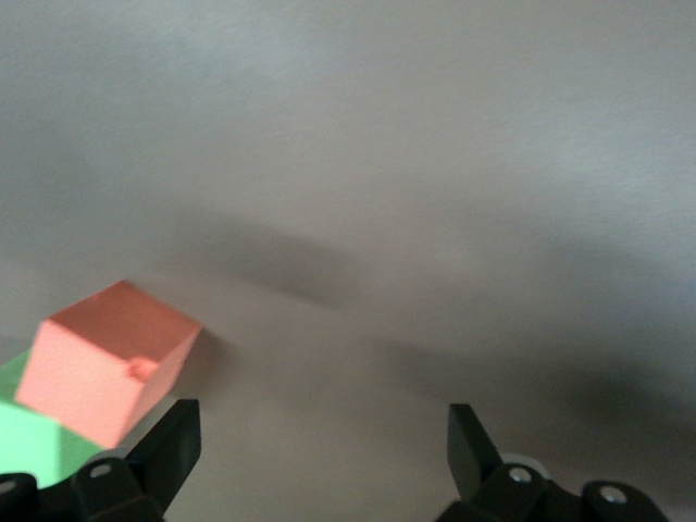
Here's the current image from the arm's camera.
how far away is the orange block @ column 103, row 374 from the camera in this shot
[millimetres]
219mm.
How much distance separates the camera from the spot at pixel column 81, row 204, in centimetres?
25.7cm.
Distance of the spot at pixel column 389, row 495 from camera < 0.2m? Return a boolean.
False
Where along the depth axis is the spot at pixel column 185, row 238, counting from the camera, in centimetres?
25.8cm.
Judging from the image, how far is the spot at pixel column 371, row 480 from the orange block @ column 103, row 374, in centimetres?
19.3cm.
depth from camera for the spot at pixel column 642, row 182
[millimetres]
224mm.
